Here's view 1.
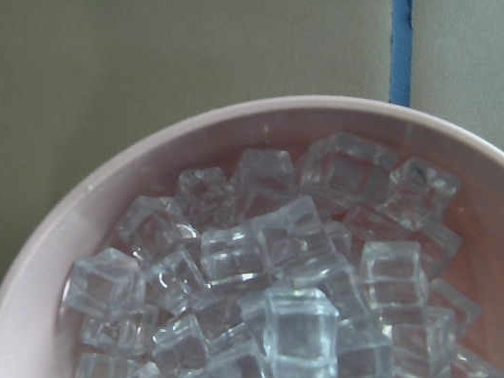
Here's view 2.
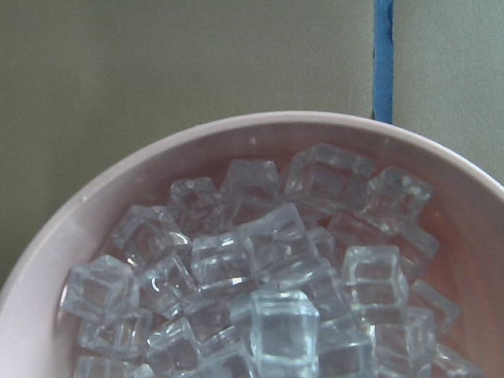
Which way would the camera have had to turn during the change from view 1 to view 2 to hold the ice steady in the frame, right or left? Left
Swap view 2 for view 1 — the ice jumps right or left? Right
